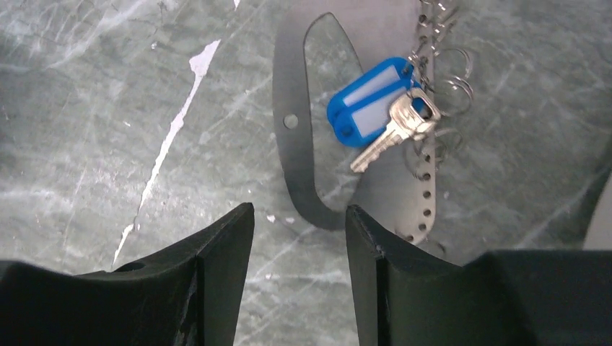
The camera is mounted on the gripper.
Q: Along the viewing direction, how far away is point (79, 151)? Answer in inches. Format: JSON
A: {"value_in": 6.8}
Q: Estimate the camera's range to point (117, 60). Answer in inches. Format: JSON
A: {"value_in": 6.4}
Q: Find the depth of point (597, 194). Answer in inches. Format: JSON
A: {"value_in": 6.7}
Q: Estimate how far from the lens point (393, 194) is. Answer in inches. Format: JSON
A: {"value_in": 6.8}
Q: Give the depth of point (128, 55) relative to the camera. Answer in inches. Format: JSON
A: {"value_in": 6.4}
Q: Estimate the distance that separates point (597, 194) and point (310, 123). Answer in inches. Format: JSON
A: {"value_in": 6.3}
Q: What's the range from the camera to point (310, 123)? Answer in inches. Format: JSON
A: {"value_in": 6.6}
